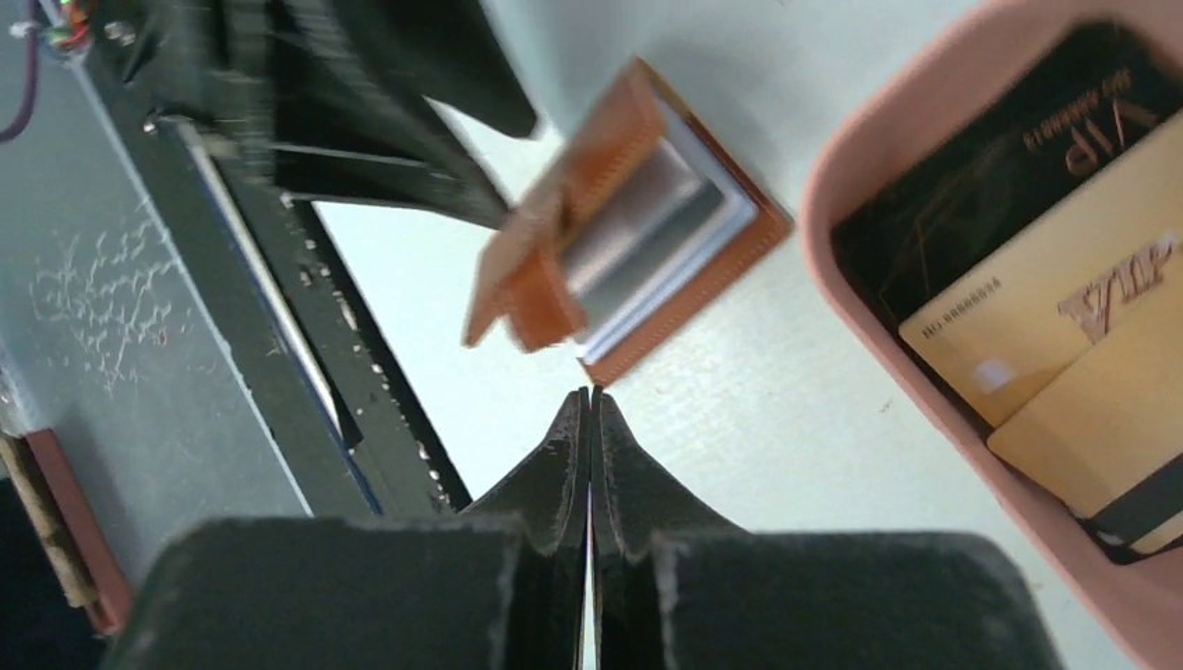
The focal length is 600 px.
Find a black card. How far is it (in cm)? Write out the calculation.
Position in the image: (1098, 94)
Edge pixels: (970, 123), (1042, 213)
Apparent span = √((1042 − 970)² + (213 − 123)²) = 115 px
Real span ≈ 3.1 cm
Depth = focal length × real span ÷ apparent span = 600 × 3.1 ÷ 115 = 16.2 cm
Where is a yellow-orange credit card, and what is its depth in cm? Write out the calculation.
Position in the image: (1058, 286)
Edge pixels: (1036, 219), (1119, 324)
Apparent span = √((1119 − 1036)² + (324 − 219)²) = 134 px
Real span ≈ 3.6 cm
Depth = focal length × real span ÷ apparent span = 600 × 3.6 ÷ 134 = 16.1 cm
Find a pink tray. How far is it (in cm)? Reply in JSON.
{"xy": [959, 76], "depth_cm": 16.2}
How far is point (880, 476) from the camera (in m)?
0.218
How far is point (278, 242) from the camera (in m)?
0.351
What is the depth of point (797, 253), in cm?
21.5
